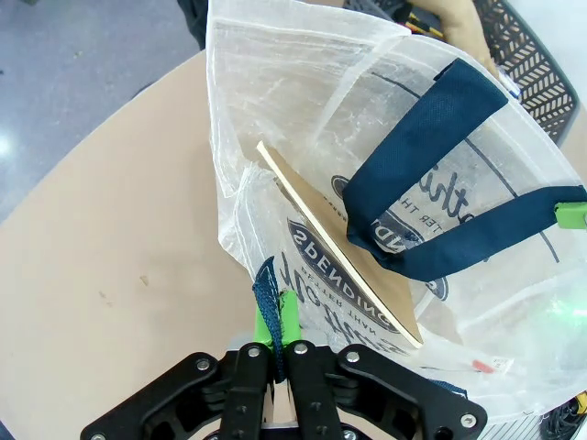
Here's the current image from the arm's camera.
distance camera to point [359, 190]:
23.0 centimeters
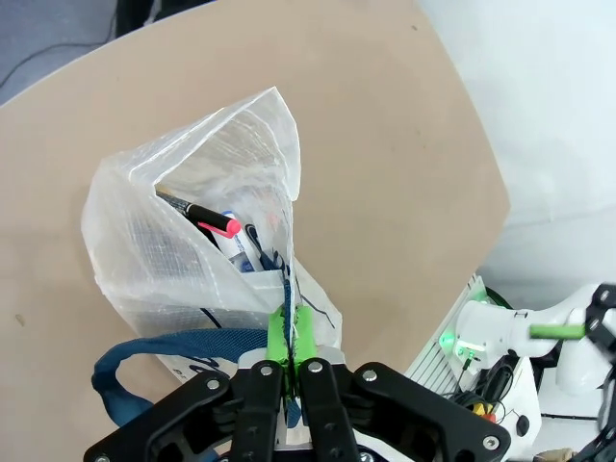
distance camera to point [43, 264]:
26.1 centimeters
